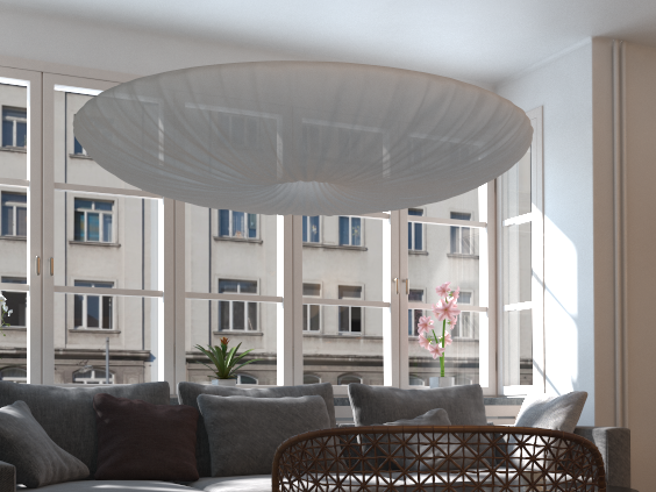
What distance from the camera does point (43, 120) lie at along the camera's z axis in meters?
5.46

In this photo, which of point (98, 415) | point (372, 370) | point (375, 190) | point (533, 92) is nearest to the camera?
point (375, 190)

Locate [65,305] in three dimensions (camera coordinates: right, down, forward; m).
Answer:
(-14.68, 3.38, 58.43)

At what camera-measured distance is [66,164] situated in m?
59.6

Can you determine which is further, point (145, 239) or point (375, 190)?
point (145, 239)

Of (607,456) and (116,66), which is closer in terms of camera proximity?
(607,456)

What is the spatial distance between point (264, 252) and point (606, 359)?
5106 centimetres

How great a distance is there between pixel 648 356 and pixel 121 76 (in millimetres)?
3257

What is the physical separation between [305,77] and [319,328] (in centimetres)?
5290

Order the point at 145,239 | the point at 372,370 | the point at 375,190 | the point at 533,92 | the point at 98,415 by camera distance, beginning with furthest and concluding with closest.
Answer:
the point at 145,239 → the point at 372,370 → the point at 533,92 → the point at 98,415 → the point at 375,190

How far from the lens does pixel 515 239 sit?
32.6 meters

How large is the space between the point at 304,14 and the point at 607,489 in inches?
124

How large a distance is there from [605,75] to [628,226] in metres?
0.84

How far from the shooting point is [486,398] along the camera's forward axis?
5964 millimetres

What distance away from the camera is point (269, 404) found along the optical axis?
4941mm

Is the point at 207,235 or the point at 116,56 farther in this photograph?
the point at 207,235

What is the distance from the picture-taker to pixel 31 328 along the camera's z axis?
5.27m

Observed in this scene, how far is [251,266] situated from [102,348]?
32.2ft

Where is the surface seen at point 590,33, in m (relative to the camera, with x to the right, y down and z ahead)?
(1.43, -1.15, 5.77)

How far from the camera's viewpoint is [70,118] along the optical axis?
2362 inches

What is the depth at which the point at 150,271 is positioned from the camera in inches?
2312

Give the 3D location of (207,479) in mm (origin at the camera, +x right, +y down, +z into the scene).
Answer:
(-543, 1045, 4549)

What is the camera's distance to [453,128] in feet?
9.69
